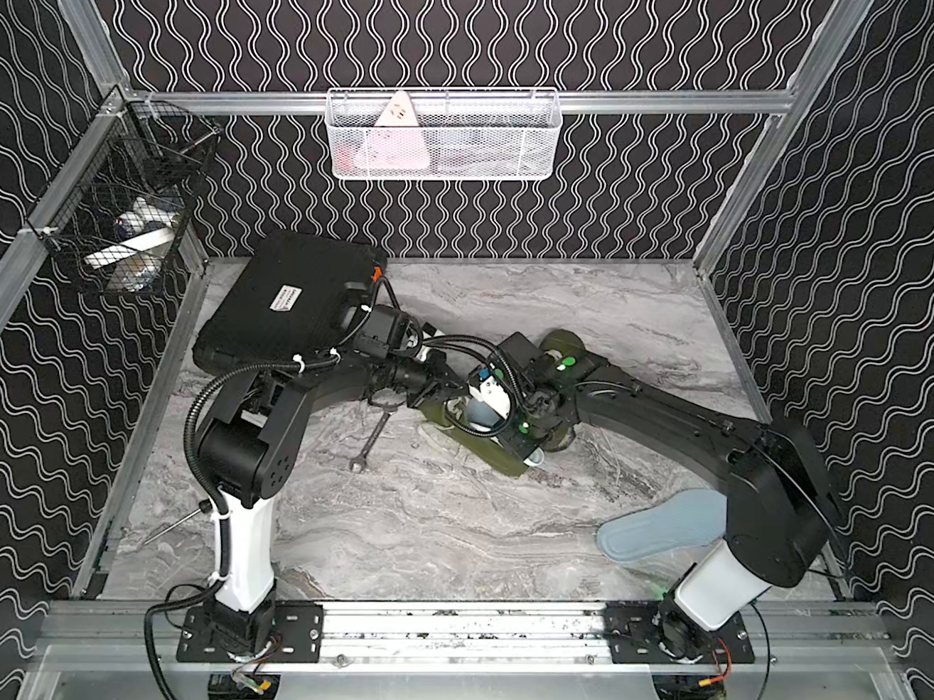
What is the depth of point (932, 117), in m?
0.69
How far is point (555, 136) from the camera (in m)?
0.89
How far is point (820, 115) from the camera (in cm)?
91.2
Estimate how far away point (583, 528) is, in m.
0.86
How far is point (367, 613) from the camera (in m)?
0.79
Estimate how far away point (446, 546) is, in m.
0.84
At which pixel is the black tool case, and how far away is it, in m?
(284, 308), 1.048 m
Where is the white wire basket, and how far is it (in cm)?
(460, 134), 130.2 cm
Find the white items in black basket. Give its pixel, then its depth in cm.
(144, 228), 86.8 cm
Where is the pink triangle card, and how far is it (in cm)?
(396, 140), 88.0 cm
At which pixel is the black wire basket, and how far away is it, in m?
(119, 207), 0.962 m
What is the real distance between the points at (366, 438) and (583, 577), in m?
0.42
